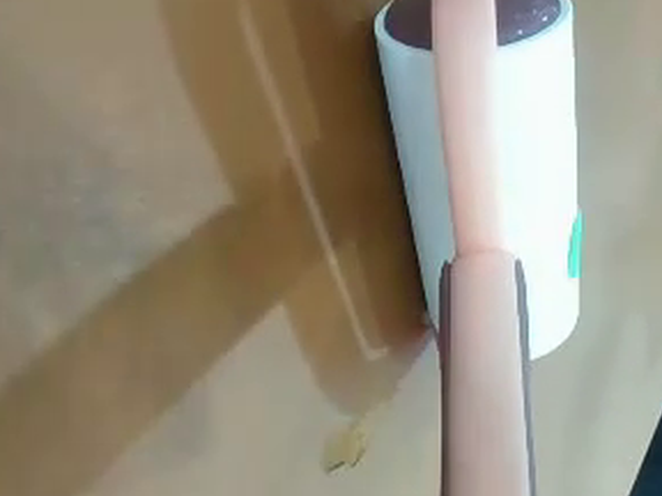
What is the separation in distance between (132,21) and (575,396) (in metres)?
0.353

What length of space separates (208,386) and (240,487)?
0.029m

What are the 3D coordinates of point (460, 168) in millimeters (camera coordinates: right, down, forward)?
(25, -16, 164)

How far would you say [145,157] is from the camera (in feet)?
0.476

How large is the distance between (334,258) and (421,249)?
1.18 inches

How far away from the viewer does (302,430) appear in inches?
7.91

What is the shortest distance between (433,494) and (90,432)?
0.163m

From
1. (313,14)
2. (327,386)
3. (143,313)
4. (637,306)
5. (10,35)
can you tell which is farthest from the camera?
(637,306)

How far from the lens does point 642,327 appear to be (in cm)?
56.1

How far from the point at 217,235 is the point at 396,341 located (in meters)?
0.088

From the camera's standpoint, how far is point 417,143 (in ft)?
0.649

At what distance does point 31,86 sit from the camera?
12.2 centimetres

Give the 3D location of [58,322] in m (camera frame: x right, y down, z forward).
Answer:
(-0.045, 0.011, 0.133)

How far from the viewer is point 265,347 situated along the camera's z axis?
0.603 feet

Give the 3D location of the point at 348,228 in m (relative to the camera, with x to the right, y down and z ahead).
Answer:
(0.004, -0.005, 0.206)

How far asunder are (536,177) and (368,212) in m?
0.045

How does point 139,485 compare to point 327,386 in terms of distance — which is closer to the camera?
point 139,485

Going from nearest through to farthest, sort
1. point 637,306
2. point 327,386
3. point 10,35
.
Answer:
point 10,35 → point 327,386 → point 637,306

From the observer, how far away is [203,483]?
6.69 inches

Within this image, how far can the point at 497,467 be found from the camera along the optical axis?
133 millimetres

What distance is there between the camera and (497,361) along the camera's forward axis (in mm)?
149

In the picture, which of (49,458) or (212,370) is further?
(212,370)

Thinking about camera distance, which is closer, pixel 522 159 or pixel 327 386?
pixel 522 159
